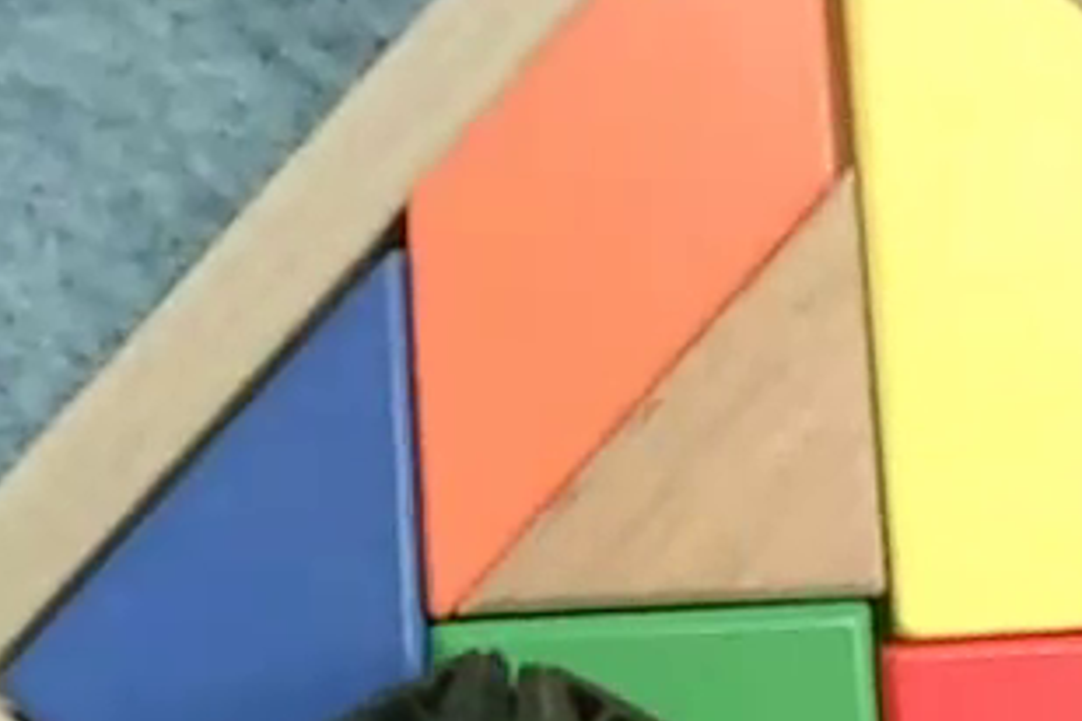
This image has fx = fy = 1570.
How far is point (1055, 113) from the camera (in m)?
0.130
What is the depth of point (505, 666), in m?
0.126
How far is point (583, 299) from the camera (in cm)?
12.9
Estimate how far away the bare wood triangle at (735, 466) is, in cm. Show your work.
Real size ≈ 2.4 cm
Endpoints: (652, 392), (874, 589)
Apparent size = √((874 − 652)² + (589 − 392)²) = 297 px
Depth = focal length × real size ÷ apparent size = 1570 × 2.4 ÷ 297 = 12.7 cm
